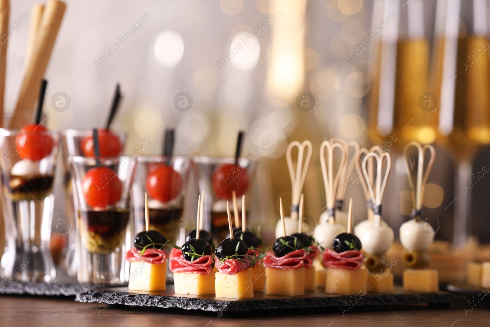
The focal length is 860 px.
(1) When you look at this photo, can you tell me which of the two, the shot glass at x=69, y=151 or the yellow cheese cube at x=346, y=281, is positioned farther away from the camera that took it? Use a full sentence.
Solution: Between the shot glass at x=69, y=151 and the yellow cheese cube at x=346, y=281, the greater distance from the camera belongs to the shot glass.
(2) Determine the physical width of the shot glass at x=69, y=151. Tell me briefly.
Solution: The shot glass at x=69, y=151 measures 4.9 cm across.
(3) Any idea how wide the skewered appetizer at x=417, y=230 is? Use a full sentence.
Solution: A grasp on the skewered appetizer at x=417, y=230 requires a jaw opening of about 2.4 cm.
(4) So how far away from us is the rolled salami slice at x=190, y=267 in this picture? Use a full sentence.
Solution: Relative to the camera, the rolled salami slice at x=190, y=267 sits at a depth of 53.8 cm.
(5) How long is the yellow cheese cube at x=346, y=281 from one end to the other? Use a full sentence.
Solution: Lengthwise, the yellow cheese cube at x=346, y=281 comes in at around 2.7 cm.
